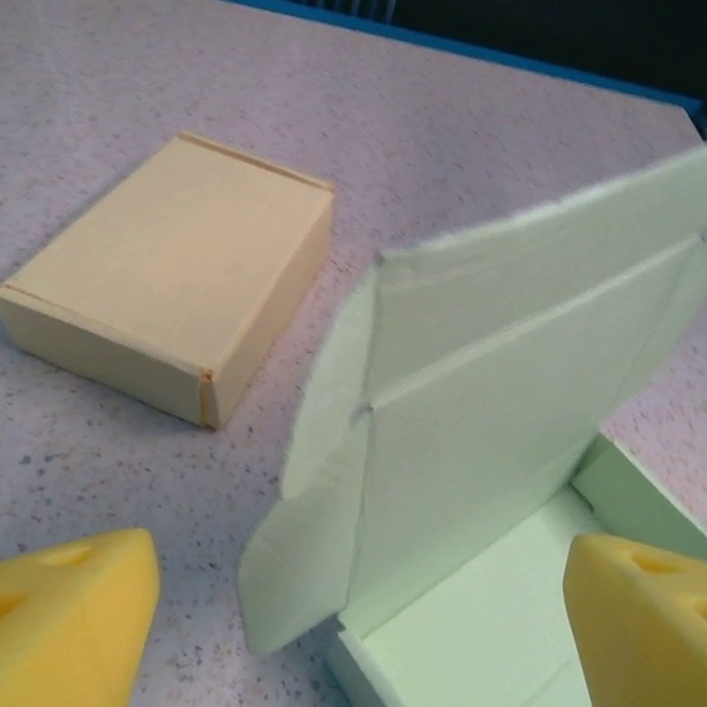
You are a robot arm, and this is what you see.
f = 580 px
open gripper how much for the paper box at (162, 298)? Around 11.2 cm, I'd say.
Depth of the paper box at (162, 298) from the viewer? 25.8 cm from the camera.
